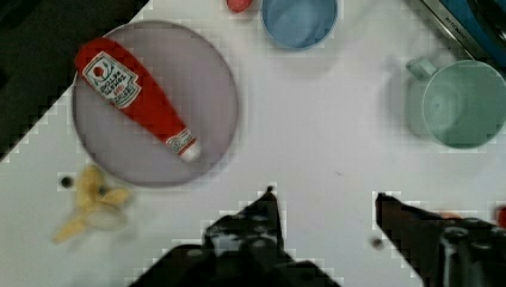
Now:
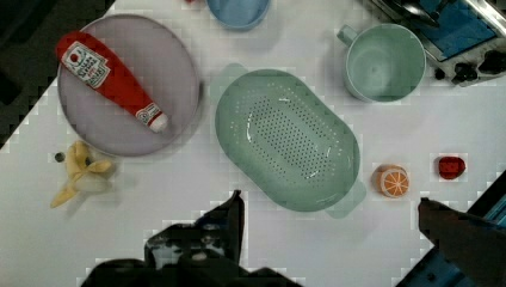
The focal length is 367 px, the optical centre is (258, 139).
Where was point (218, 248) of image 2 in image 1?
on the gripper
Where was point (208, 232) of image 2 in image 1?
on the gripper
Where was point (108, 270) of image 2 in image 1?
on the gripper
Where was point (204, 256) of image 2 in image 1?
on the gripper
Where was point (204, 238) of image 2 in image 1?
on the gripper
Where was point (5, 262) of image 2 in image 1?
out of view
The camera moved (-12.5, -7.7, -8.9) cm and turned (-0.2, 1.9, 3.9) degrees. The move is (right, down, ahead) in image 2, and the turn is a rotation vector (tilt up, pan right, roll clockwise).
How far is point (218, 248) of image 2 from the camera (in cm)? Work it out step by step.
In image 1: it moves with the camera, so can't triangulate
Estimated depth ≈ 10.8 cm
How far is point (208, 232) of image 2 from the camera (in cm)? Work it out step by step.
In image 1: it moves with the camera, so can't triangulate
Estimated depth ≈ 11.6 cm
